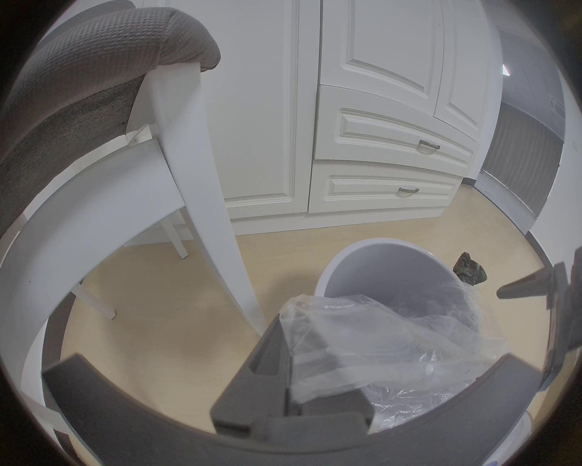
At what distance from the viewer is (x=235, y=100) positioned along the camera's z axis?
26.6cm

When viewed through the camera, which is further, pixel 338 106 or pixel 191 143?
pixel 338 106

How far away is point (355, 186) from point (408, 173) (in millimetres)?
218

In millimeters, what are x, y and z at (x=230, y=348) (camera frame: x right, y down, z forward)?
(-133, 257, 289)

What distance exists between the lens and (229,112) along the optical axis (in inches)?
11.12

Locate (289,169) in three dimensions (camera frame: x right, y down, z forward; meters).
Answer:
(-0.002, -0.173, 0.405)

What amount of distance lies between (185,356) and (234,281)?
32.5cm

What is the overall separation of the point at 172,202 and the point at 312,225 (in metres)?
0.52

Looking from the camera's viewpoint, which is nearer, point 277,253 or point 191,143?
point 191,143

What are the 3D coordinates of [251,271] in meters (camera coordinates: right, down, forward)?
(-0.115, 0.112, 0.446)

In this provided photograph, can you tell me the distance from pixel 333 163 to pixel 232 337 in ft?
1.67

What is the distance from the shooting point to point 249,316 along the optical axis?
0.21m

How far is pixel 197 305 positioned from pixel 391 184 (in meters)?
0.71

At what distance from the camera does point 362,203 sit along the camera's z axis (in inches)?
20.56

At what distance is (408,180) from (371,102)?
1.088 ft

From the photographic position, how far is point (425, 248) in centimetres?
51.3

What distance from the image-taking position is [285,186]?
44.0cm

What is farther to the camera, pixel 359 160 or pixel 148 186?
pixel 359 160

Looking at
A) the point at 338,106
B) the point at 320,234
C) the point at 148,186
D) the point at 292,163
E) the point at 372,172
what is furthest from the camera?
the point at 320,234

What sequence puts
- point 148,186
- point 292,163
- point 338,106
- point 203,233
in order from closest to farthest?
point 148,186, point 203,233, point 338,106, point 292,163

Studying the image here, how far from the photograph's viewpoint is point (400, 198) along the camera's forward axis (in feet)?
1.74

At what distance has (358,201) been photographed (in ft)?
1.69

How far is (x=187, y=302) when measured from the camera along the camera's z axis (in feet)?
1.18
